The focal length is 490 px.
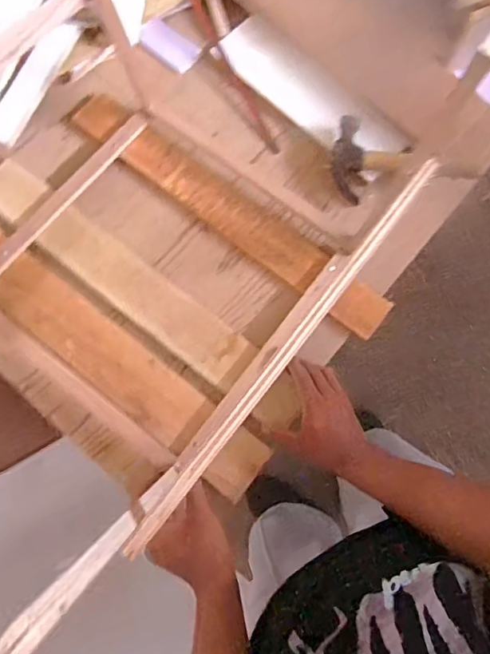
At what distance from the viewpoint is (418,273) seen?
644 millimetres

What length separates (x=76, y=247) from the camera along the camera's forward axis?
0.71 m

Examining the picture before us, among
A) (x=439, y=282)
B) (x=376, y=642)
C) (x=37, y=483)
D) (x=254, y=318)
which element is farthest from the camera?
(x=37, y=483)

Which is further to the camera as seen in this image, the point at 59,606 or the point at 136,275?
the point at 136,275

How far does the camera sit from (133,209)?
729 mm

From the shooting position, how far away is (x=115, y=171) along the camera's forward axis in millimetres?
742

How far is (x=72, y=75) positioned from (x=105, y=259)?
293 mm

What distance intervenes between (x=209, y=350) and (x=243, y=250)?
15.3 cm

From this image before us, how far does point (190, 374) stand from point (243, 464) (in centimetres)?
13.8

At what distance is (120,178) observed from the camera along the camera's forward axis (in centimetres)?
74.1

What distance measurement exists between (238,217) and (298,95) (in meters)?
0.22

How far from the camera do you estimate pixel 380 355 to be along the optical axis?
665 millimetres

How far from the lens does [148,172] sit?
2.428ft

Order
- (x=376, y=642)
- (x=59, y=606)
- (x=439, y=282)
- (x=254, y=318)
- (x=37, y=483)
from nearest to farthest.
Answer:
(x=59, y=606)
(x=376, y=642)
(x=439, y=282)
(x=254, y=318)
(x=37, y=483)

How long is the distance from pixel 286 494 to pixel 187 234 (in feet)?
1.26

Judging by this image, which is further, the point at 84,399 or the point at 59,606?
the point at 84,399

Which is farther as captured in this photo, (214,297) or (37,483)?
(37,483)

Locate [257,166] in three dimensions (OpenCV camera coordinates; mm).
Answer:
(19, -242, 731)

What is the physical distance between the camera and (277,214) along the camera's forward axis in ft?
2.33

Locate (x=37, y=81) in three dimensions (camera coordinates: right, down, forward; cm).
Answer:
(-29.2, -34.8, 70.2)

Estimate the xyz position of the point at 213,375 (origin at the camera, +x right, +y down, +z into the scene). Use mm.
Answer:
(-41, 65, 677)

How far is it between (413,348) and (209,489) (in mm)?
319

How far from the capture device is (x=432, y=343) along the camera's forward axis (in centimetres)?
62.3
